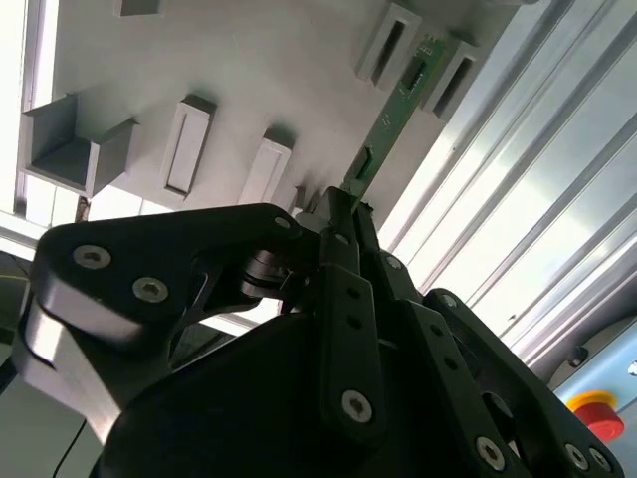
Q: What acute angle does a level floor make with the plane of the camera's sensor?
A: roughly 32°
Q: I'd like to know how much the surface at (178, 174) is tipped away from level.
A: roughly 4°
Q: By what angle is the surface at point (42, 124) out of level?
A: roughly 86°
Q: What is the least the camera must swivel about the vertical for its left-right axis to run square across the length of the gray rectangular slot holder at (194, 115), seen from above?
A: roughly 24°
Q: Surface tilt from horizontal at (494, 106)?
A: roughly 0°
